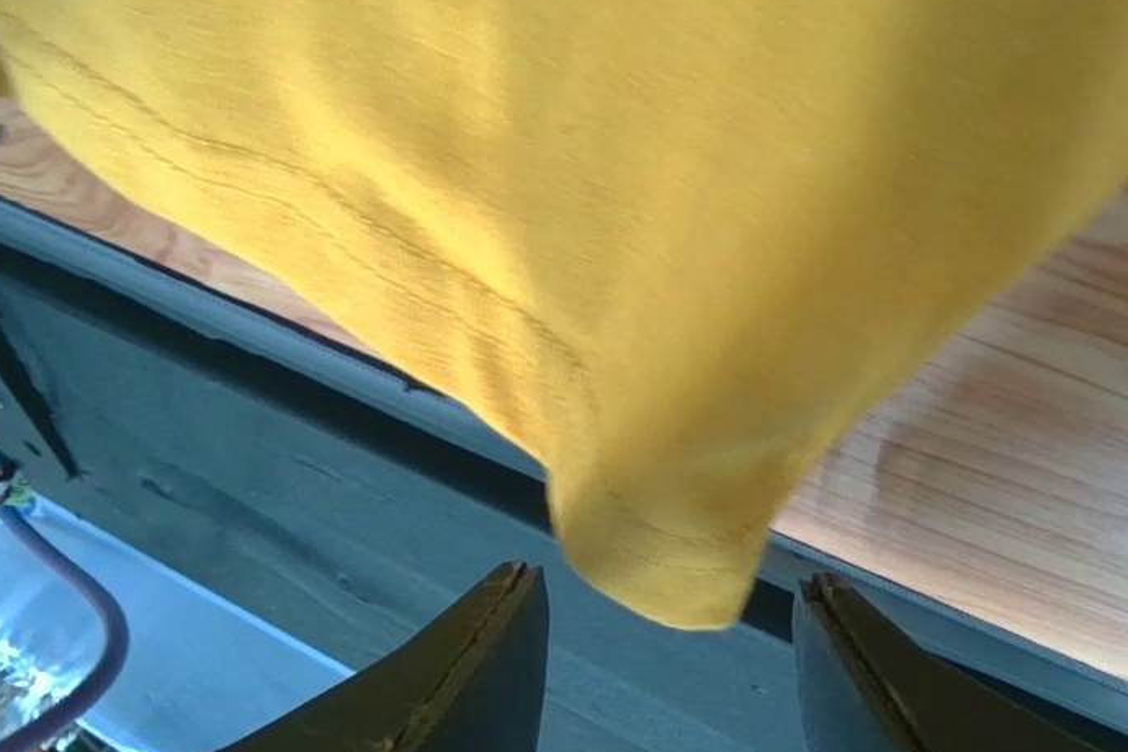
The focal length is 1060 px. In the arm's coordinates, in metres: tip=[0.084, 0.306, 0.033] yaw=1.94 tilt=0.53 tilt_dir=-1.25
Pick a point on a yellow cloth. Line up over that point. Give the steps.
Yellow cloth: at (651, 133)
Going straight down, the gripper lands at: (665, 580)
Offset right in the image ≈ -0.007 m
Offset up in the image ≈ 0.064 m
Image right, in the arm's axes = (cos(yaw), sin(yaw)) = (cos(1.94), sin(1.94)) = (-0.361, 0.933)
Image up, in the arm's axes = (-sin(yaw), cos(yaw)) = (-0.933, -0.361)
Move = offset right × image right + offset up × image up = -0.007 × (-0.361, 0.933) + 0.064 × (-0.933, -0.361) = (-0.057, -0.030) m
New position = tip + move = (0.084, 0.306) + (-0.057, -0.030) = (0.027, 0.276) m
Distance to move = √((-0.057)² + (-0.030)²) = 0.064 m
Already lined up (within 0.02 m)? 0.064 ≥ 0.02, so no
